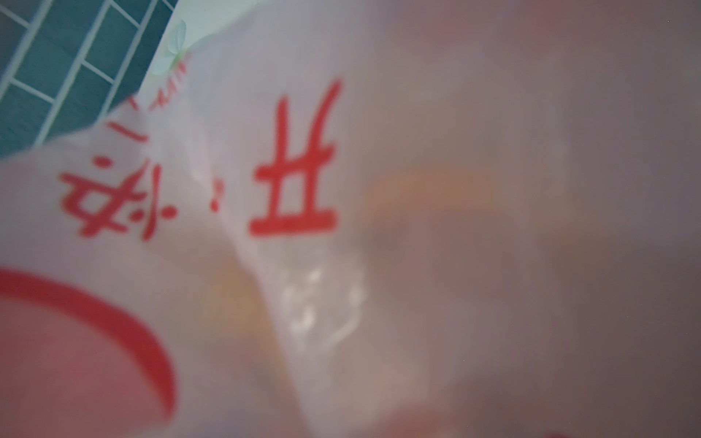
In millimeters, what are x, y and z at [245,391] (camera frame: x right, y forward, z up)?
(-57, 127, -79)

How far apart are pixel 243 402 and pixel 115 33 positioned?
1.693 ft

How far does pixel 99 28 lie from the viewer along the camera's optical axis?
0.335 m

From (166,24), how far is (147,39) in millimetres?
42

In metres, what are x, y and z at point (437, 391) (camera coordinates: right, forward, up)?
(0.038, 0.115, -0.071)

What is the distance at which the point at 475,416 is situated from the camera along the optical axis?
68 mm

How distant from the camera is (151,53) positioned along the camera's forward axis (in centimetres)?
39.0

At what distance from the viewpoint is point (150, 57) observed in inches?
15.37

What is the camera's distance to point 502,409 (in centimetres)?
10.8

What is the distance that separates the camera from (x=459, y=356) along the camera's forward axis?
11.6 cm

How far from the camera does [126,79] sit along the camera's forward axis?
1.208 ft

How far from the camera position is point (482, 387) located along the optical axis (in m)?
0.111

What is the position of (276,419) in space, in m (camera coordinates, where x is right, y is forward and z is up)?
(-0.040, 0.125, -0.091)

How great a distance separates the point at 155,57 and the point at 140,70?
0.166ft

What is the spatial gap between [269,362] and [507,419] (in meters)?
0.119

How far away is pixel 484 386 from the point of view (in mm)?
111
